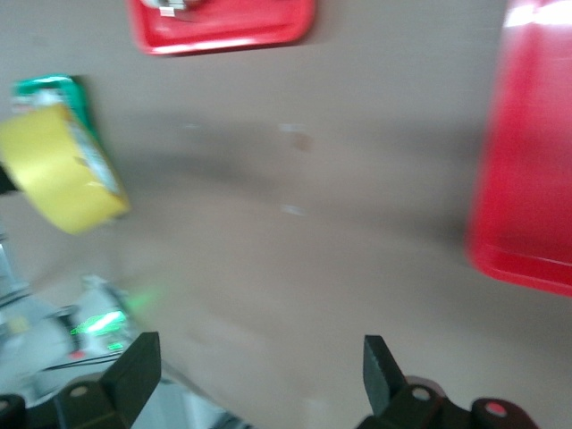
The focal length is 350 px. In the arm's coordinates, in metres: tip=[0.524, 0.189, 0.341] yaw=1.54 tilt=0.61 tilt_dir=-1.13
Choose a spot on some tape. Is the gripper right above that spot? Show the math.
Tape: at (62, 170)
Going straight down, the gripper lands at: (419, 174)
Gap right in the picture ≈ -0.228 m
Gap up in the picture ≈ 0.048 m
Picture right, in the arm's axes = (cos(yaw), sin(yaw)) = (cos(1.54), sin(1.54)) = (0.031, 1.000)
Picture up, in the arm's axes = (-sin(yaw), cos(yaw)) = (-1.000, 0.031)
Move = gap right × picture right + gap up × picture up = -0.228 × (0.031, 1.000) + 0.048 × (-1.000, 0.031) = (-0.055, -0.227) m
New position = tip + move = (0.524, 0.189) + (-0.055, -0.227) = (0.469, -0.038) m
Distance to move = √((-0.055)² + (-0.227)²) = 0.234 m
Lined up (within 0.02 m)? 0.234 ≥ 0.02, so no
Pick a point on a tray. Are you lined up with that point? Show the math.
Tray: at (528, 179)
Going straight down, the gripper lands at: (419, 174)
Gap right in the picture ≈ 0.115 m
Gap up in the picture ≈ 0.012 m
Picture right, in the arm's axes = (cos(yaw), sin(yaw)) = (cos(1.54), sin(1.54)) = (0.031, 1.000)
Picture up, in the arm's axes = (-sin(yaw), cos(yaw)) = (-1.000, 0.031)
Move = gap right × picture right + gap up × picture up = 0.115 × (0.031, 1.000) + 0.012 × (-1.000, 0.031) = (-0.008, 0.115) m
New position = tip + move = (0.524, 0.189) + (-0.008, 0.115) = (0.516, 0.304) m
Distance to move = √((-0.008)² + 0.115²) = 0.115 m
Lined up (within 0.02 m)? 0.115 ≥ 0.02, so no
